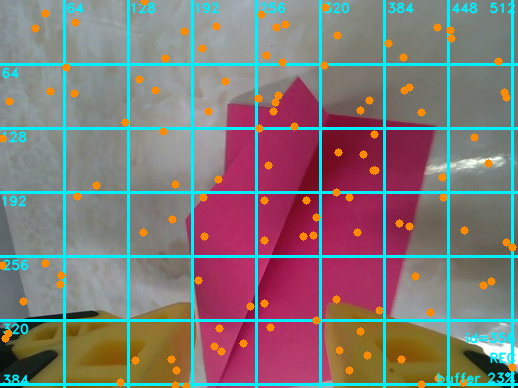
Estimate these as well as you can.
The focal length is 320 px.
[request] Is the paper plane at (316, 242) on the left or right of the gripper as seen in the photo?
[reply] right
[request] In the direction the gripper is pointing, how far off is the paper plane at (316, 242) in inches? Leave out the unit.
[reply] 1.8
